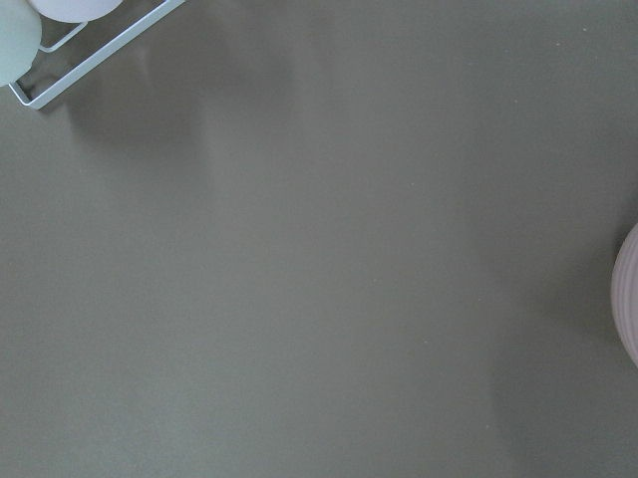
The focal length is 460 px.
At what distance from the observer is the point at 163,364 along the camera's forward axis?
1.327 ft

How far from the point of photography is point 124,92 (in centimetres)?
39.4

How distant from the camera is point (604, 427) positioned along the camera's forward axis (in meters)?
0.401

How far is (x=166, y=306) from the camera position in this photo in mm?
402

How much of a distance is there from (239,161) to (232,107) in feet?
0.152

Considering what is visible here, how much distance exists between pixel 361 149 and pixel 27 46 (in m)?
0.250

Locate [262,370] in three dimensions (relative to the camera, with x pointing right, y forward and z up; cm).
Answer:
(-4.9, 40.3, -11.3)

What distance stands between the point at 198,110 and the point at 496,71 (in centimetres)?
25.2

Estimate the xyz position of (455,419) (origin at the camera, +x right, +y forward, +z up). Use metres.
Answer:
(0.118, 0.403, -0.155)

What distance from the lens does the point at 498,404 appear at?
1.317 feet

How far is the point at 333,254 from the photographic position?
397 millimetres

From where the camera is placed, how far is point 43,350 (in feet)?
1.331

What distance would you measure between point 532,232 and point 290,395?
0.822 ft

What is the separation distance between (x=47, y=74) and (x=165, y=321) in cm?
23.3

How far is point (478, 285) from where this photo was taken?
0.396 metres

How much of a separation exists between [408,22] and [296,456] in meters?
0.384

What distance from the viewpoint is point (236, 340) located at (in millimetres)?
402

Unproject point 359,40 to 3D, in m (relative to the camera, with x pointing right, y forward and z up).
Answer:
(0.033, 0.388, 0.169)
